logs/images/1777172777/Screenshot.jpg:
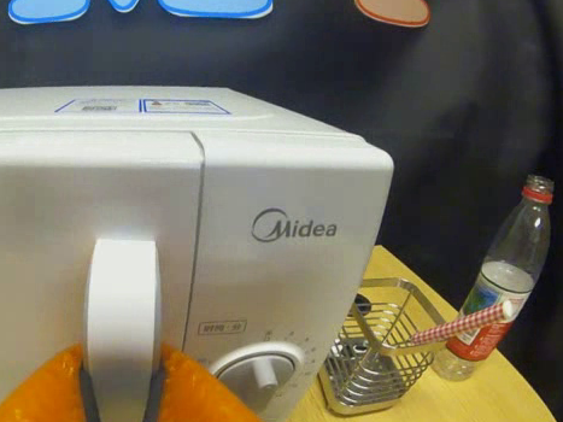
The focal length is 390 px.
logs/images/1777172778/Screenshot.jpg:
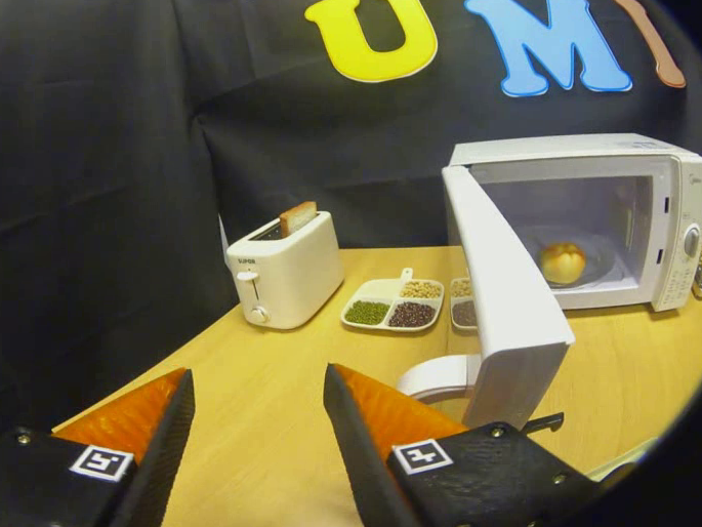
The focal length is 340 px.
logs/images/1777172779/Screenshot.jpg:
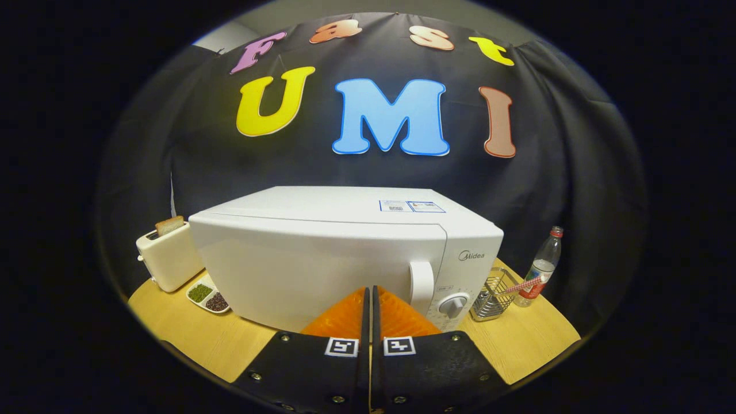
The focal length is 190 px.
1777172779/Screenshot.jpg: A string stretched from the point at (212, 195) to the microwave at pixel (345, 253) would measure seventy-three centimetres.
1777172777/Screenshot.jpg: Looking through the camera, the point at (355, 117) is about fifty-three centimetres away.
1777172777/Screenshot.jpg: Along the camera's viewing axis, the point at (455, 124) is fifty-six centimetres out.
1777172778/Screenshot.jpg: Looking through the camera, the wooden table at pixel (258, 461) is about twenty-nine centimetres away.
